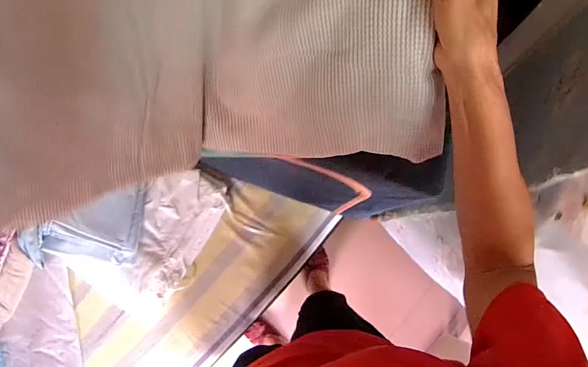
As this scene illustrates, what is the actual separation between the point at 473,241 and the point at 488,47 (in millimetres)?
174

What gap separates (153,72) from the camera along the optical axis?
11.65 inches

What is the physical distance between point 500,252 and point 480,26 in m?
0.196

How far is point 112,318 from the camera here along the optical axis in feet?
2.506

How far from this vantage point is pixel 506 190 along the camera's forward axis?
0.264 meters

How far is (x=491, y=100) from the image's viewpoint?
22.9 cm

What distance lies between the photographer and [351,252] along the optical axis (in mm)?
1301

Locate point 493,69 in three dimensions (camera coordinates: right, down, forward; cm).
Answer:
(14.4, -7.5, 22.2)

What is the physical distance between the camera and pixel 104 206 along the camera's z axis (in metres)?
0.711

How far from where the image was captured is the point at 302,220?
854mm

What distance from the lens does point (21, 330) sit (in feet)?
2.253

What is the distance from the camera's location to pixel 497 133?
243 millimetres

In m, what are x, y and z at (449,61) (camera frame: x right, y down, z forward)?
(0.113, -0.083, 0.232)

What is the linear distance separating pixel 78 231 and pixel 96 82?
57.1 centimetres

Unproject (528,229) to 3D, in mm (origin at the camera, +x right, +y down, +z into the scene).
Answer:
(212, 49, 280)

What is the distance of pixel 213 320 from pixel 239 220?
0.242m
